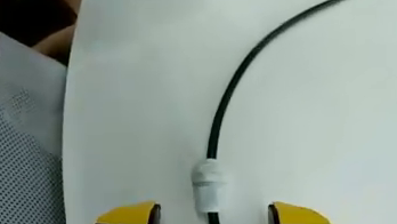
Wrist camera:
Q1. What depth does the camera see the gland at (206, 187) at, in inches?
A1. 5.6 inches

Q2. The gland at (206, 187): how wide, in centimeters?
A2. 2.1 centimeters

